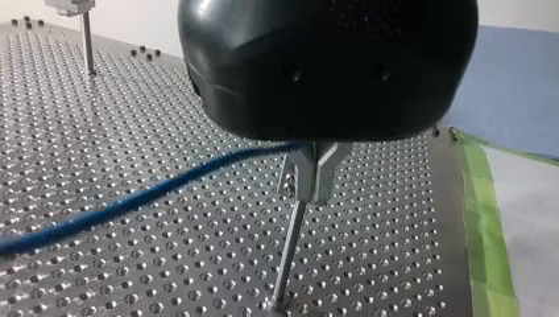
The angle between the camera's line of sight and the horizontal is 30°.
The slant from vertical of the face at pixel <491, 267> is 89°.
